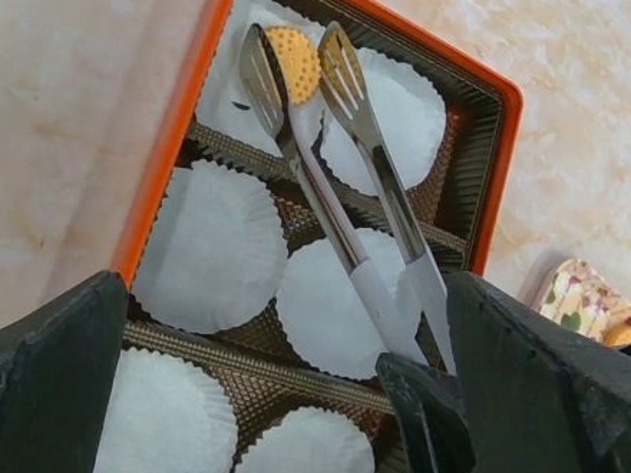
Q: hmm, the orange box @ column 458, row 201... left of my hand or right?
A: right
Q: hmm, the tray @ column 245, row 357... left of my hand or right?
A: left
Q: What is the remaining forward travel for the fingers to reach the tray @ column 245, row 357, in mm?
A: about 66 mm
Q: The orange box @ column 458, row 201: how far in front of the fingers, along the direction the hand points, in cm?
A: about 18.3 cm
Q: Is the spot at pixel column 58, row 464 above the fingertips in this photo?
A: no
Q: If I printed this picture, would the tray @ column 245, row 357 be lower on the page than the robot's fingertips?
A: yes
